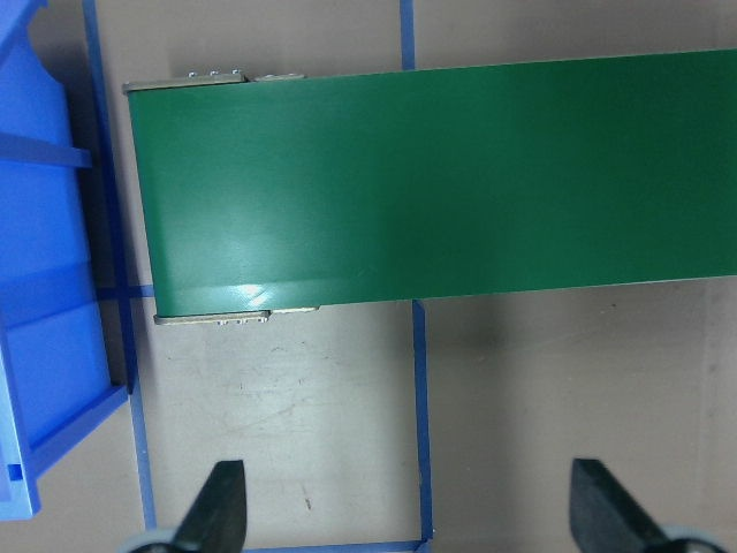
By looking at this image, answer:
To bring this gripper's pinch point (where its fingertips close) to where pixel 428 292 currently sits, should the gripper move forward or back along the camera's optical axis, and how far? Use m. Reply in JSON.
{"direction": "forward", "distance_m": 0.205}

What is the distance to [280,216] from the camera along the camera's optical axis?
358mm

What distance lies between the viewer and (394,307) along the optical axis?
0.437 meters

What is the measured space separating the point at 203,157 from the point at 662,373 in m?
0.401

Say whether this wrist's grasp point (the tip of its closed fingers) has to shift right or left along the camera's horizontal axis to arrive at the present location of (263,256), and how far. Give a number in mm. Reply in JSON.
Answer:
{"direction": "left", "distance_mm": 86}

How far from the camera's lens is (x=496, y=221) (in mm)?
360

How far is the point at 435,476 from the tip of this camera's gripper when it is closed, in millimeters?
322

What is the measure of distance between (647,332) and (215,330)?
1.170 feet

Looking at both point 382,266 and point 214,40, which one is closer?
point 382,266

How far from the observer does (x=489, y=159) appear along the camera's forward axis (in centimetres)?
35.4

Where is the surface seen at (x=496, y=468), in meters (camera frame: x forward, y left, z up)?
(0.458, -0.108, -0.163)

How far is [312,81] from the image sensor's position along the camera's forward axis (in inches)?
13.61

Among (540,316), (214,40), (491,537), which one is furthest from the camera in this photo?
(491,537)

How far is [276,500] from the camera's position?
461 mm

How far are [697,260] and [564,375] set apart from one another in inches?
5.44

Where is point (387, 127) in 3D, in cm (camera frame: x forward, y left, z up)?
(35.1, -1.1, 9.9)

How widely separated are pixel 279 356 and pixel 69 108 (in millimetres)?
253

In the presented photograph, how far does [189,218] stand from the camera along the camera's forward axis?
35.7 centimetres

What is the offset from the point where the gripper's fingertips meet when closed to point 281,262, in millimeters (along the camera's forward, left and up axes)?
(202, 73, 69)

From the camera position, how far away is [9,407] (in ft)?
0.997

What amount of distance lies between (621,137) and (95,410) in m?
0.419

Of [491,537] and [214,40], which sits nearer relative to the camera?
[214,40]

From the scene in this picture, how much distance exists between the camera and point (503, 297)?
1.434 feet

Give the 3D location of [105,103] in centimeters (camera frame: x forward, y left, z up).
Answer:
(41.2, 20.5, 13.6)

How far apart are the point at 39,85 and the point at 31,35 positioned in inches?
2.73

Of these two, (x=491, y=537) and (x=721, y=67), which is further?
(x=491, y=537)

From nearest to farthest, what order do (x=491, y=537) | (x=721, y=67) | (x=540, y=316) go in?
(x=721, y=67)
(x=540, y=316)
(x=491, y=537)
